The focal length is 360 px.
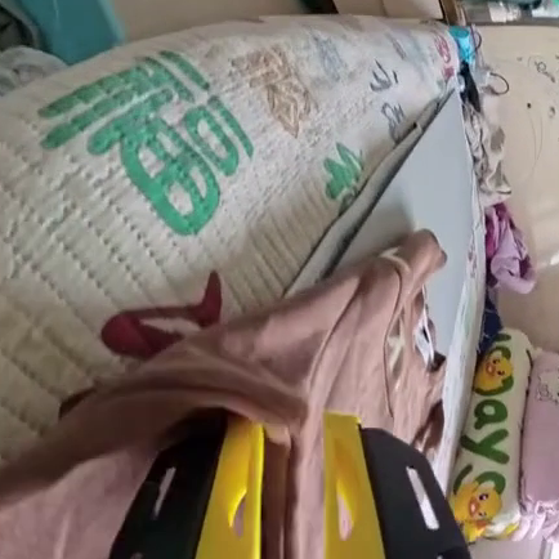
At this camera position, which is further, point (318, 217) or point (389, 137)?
point (389, 137)

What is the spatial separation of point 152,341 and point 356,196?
10.31 inches

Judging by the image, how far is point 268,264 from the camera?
0.778 ft

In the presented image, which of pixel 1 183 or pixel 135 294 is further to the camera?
pixel 135 294

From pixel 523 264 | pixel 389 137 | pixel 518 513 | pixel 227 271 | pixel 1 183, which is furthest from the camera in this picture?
pixel 523 264

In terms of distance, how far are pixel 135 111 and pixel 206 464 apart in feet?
0.54

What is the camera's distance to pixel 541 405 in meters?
1.26

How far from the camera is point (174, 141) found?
18.1 centimetres

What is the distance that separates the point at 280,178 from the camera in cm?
25.8

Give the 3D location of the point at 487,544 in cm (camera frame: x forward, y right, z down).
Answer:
(132.1, 111.6, 128.0)

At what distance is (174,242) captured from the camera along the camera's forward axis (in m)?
0.18

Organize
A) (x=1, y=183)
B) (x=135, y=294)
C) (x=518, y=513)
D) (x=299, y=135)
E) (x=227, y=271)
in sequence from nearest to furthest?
(x=1, y=183)
(x=135, y=294)
(x=227, y=271)
(x=299, y=135)
(x=518, y=513)

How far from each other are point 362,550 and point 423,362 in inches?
18.47

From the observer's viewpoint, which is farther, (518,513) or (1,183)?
(518,513)

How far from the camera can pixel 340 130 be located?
34.9cm

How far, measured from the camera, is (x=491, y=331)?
1.68m

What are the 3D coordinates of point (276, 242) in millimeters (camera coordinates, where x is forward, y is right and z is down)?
(247, -2, -25)

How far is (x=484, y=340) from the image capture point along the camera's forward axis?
1.63 metres

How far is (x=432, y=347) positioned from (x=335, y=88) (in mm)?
389

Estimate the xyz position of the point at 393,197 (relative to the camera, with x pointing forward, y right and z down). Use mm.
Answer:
(397, 122, -95)

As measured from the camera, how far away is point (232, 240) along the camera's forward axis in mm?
212

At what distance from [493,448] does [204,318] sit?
1.48 metres

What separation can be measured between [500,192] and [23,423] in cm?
165.4
